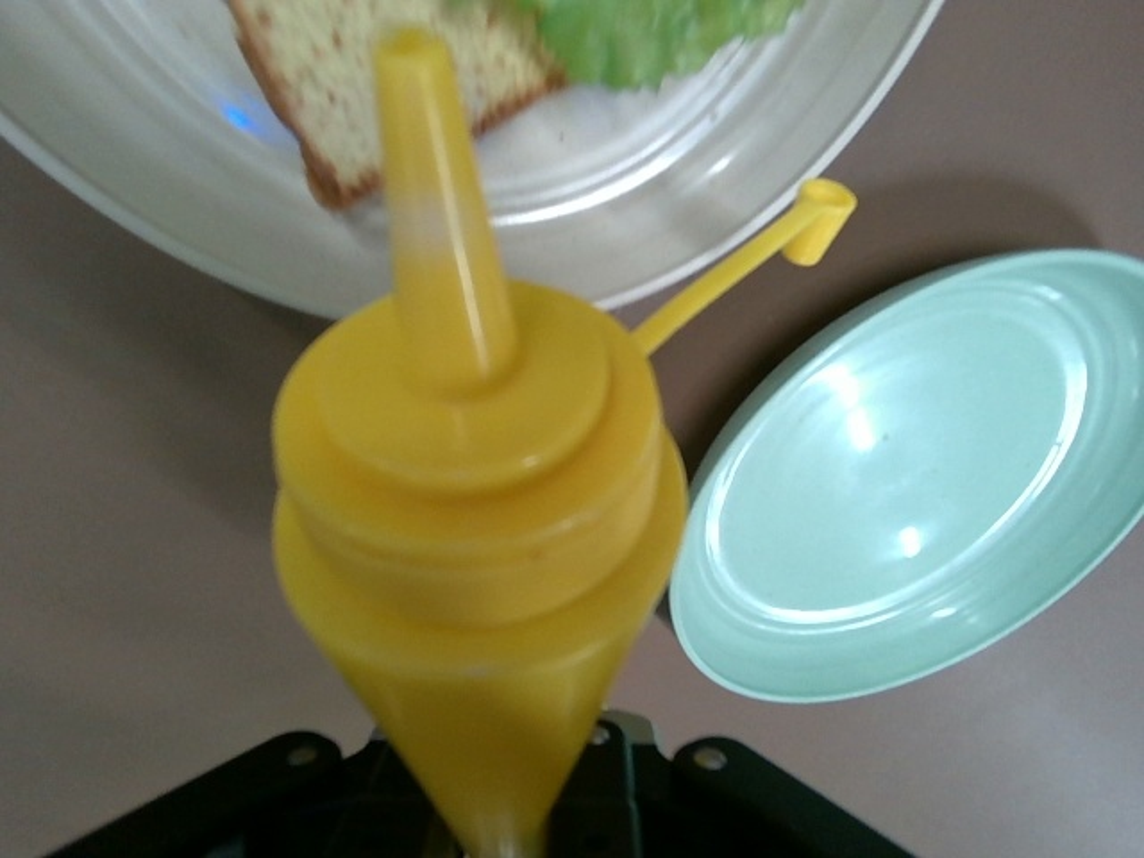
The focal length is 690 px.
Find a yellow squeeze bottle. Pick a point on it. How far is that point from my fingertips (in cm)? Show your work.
Where the fingertips would meet: pixel (531, 683), depth ≈ 16.4 cm
Yellow squeeze bottle: pixel (469, 538), depth ≈ 7.0 cm
Forward = object depth − fingertip depth = 7.0 − 16.4 = -9.4 cm
Right of the fingertips ≈ 0.0 cm
Down from the fingertips ≈ -4.9 cm
Distance = √(forward² + right² + down²) = √((-9.4)² + 0.0² + (-4.9)²) = 10.6 cm
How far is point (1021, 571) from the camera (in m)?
0.294
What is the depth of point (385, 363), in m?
0.079
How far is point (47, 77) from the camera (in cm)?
12.0
